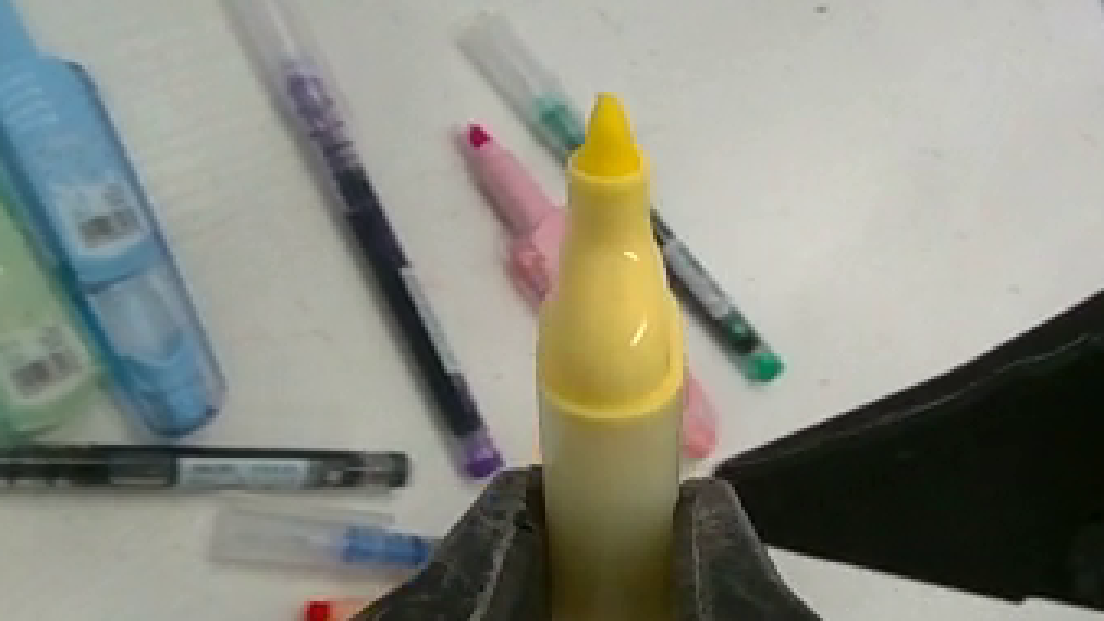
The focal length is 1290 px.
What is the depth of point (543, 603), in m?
0.102
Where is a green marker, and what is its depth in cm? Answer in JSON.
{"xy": [17, 354], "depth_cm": 26.0}
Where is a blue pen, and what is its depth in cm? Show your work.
Position in the image: (40, 116)
Endpoints: (19, 206), (122, 149)
Size in pixels = sqrt((122 - 19)^2 + (206 - 149)^2) = 118 px
True size ≈ 2.4 cm
Distance from the camera = focal length * true size / size in pixels = 1290 * 2.4 / 118 = 26.2 cm
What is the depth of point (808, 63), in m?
0.450
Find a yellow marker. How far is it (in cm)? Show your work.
Position in the image: (612, 321)
Endpoints: (547, 473), (677, 473)
Size in pixels = 677 - 547 = 130 px
True size ≈ 1.3 cm
Distance from the camera = focal length * true size / size in pixels = 1290 * 1.3 / 130 = 12.9 cm
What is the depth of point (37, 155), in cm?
26.8
